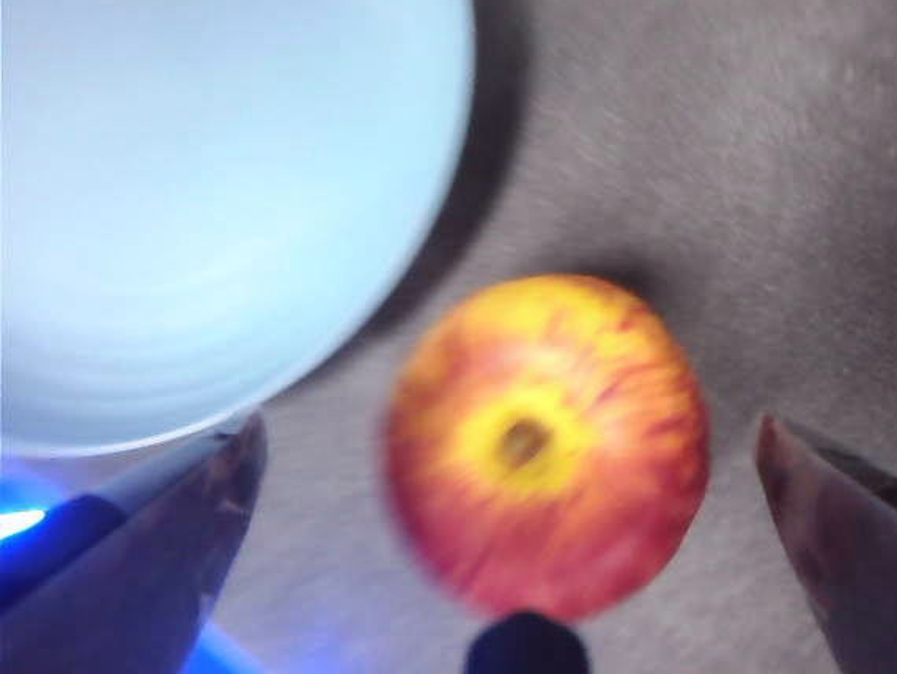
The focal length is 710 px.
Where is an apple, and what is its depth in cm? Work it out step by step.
Position in the image: (546, 460)
Edges: (546, 274), (546, 613)
Size in pixels = 613 - 274 = 339 px
Real size: about 6.4 cm
Distance from the camera = focal length * real size / size in pixels = 710 * 6.4 / 339 = 13.4 cm
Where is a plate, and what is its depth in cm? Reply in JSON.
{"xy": [236, 95], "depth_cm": 20.3}
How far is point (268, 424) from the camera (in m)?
0.200
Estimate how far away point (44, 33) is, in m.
0.208
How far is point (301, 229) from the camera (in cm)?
19.8
